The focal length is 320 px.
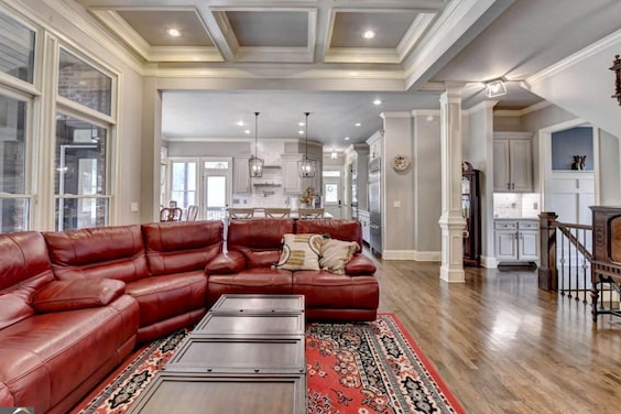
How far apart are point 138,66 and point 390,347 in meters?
4.71

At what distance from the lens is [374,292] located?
3.05 m

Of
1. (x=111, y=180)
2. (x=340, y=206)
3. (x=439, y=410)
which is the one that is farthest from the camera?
(x=340, y=206)

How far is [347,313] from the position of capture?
3.07 m

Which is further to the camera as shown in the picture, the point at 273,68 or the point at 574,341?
the point at 273,68

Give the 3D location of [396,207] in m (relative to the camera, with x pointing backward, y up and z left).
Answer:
(-6.48, 0.00, -1.75)

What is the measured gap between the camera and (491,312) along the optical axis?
344 cm

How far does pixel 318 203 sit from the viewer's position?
30.1 ft

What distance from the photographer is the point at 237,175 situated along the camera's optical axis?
8963mm

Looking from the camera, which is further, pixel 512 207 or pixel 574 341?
pixel 512 207

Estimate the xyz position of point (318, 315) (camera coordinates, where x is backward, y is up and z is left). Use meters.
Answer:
(-3.08, -1.02, -0.08)

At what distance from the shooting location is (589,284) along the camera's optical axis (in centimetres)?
488

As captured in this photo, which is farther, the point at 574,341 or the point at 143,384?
the point at 574,341

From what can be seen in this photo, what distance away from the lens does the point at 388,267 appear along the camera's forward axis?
18.9ft

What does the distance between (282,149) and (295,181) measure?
99 centimetres

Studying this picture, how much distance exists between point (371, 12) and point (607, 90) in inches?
113

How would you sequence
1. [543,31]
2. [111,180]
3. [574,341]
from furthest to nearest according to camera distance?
[111,180]
[543,31]
[574,341]

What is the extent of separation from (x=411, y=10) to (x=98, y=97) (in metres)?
3.64

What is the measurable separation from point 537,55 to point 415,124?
99.1 inches

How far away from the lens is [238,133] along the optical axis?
8.50 meters

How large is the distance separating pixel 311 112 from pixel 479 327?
15.7 feet

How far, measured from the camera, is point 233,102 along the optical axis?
586cm

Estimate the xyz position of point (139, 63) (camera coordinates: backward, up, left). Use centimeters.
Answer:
(-447, 201, 239)
